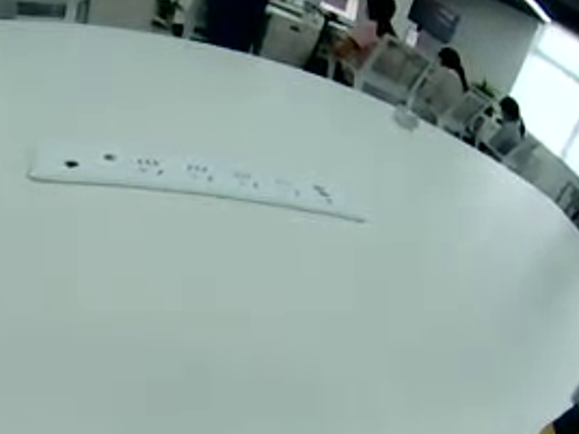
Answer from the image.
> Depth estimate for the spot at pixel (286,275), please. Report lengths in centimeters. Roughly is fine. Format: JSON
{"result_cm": 30}
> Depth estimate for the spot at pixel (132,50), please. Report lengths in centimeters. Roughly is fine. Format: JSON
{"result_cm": 66}
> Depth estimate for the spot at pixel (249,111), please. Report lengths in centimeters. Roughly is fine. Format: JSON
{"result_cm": 58}
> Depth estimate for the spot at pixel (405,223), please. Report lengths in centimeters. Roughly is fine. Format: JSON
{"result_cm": 49}
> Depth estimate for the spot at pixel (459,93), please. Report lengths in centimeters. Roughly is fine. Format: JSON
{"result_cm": 340}
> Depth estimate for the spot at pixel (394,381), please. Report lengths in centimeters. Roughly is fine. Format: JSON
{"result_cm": 27}
